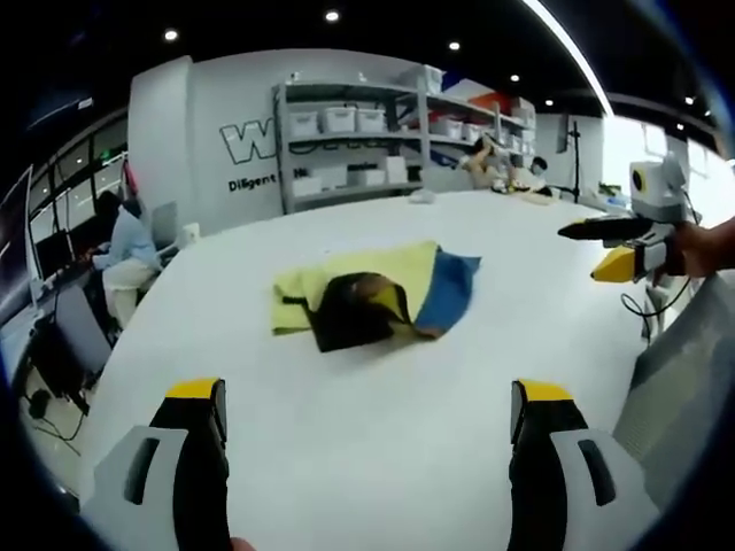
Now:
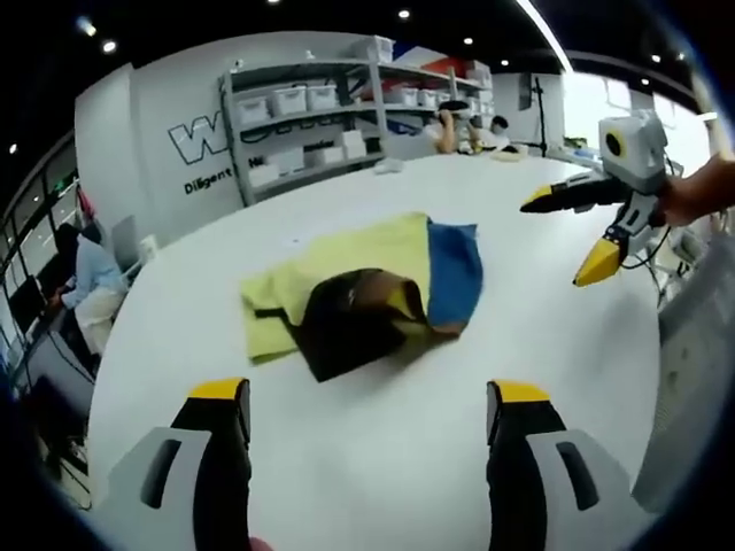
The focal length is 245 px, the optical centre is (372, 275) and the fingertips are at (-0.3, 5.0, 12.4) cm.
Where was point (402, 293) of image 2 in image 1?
[396, 298]
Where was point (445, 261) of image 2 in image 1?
[443, 282]
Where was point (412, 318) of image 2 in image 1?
[403, 320]
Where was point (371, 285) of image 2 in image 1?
[372, 285]
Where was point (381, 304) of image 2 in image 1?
[379, 304]
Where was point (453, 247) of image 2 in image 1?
[452, 272]
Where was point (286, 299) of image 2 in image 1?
[309, 291]
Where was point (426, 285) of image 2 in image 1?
[421, 297]
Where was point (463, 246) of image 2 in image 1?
[461, 272]
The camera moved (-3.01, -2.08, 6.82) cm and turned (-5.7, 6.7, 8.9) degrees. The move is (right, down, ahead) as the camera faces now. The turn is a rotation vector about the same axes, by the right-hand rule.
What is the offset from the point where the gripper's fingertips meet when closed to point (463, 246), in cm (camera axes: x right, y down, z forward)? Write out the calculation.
Same point in image 1: (461, 272)
Lens distortion: small
With the camera's turn undone = (461, 272) rotated by (5.7, -6.7, -8.9) degrees = (427, 237)
Parallax in x = 427 - 463 = -36 px
Pixels from centre = 427 - 372 = 55 px
Depth = (focal length · move right - pixels from centre · move ahead) / parallax = (245 · (-3.01) - 55 · 6.82) / (-36) = (-737.45 - 375.1) / (-36) = -1112.55 / (-36) = 30.9 cm
Right of the camera ≈ 12.1 cm
Down from the camera ≈ -3.8 cm
Offset = (right, down, depth) - fingertips = (12.1, -3.8, 30.9) - (-0.3, 5.0, 12.4) = (12.4, -8.8, 18.5) cm
Is that point where the fingertips would close? no
